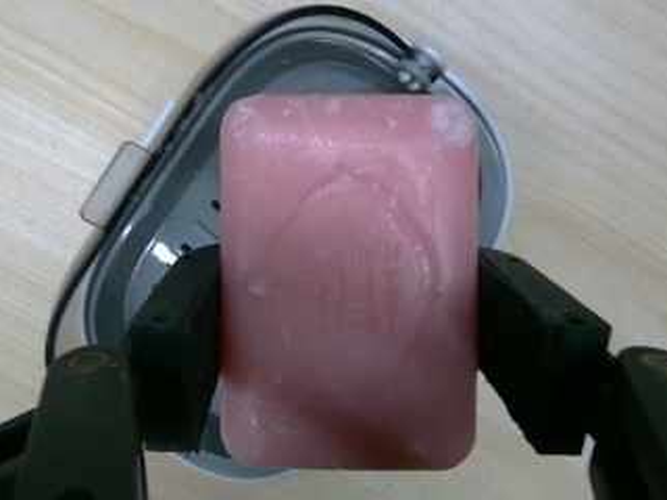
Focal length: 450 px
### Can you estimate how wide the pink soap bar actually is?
1.9 inches

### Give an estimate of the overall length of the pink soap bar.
2.7 inches

